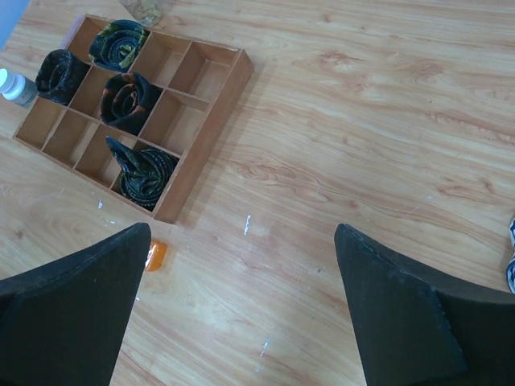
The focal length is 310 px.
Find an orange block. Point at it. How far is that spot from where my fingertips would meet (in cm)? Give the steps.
Where the fingertips would meet: at (241, 232), depth: about 14.9 cm
Orange block: at (158, 248), depth: about 42.2 cm
Forward = object depth - fingertip depth = 42.2 - 14.9 = 27.3 cm
Right of the fingertips: about -12.5 cm
Down from the fingertips: about 5.9 cm
Distance = sqrt(forward^2 + right^2 + down^2) = sqrt(27.3^2 + (-12.5)^2 + 5.9^2) = 30.6 cm
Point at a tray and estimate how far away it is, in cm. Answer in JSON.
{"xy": [201, 75], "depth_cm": 49.4}
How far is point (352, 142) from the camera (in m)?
0.394
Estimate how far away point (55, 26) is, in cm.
66.1
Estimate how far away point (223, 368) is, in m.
0.372
